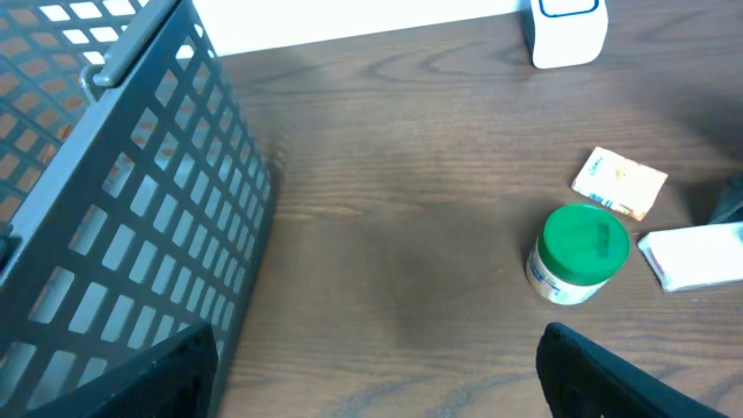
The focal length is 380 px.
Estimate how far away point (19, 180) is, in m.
0.383
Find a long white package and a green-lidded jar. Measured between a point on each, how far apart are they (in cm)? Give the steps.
Long white package: pixel (692, 254), depth ≈ 34.5 cm
Green-lidded jar: pixel (578, 254), depth ≈ 30.3 cm
Difference across the image ≈ 12.9 cm
Depth difference = 34.5 - 30.3 = 4.2 cm
Total distance = √(difference across the image² + depth difference²) = √(12.9² + 4.2²) = 13.6 cm
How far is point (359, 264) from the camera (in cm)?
42.0
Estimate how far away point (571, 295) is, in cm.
33.5
